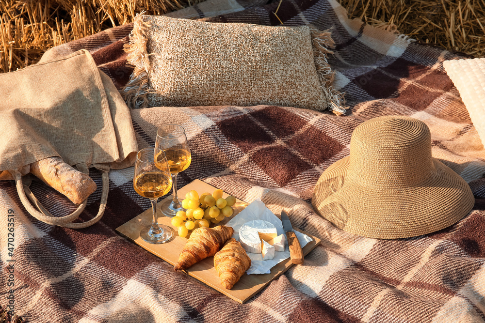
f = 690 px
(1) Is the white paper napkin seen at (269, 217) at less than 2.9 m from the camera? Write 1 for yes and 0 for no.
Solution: 1
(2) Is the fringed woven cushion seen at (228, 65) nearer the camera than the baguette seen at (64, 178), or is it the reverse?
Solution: the baguette
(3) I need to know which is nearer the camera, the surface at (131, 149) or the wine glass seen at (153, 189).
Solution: the wine glass seen at (153, 189)
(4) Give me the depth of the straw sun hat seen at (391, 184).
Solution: 1.50 m
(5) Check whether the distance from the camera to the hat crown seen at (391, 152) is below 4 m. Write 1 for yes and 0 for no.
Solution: 1
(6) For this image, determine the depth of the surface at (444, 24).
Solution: 2.59 m
